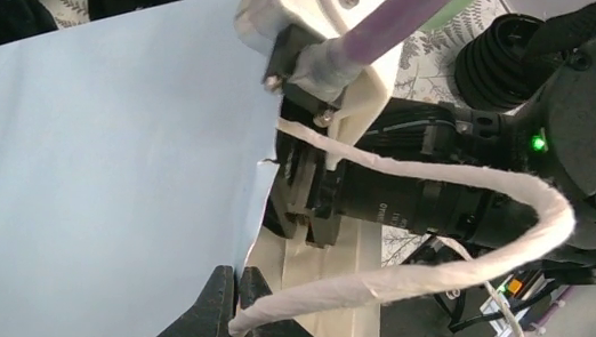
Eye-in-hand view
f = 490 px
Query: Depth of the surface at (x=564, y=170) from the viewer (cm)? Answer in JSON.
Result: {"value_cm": 12.9}
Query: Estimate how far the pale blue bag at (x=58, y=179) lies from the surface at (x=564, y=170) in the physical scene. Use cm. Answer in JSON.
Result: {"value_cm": 21.8}
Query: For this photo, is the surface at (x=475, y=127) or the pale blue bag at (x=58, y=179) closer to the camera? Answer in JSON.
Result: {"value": "surface at (x=475, y=127)"}
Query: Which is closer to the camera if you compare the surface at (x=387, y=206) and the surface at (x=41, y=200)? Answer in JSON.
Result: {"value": "surface at (x=387, y=206)"}
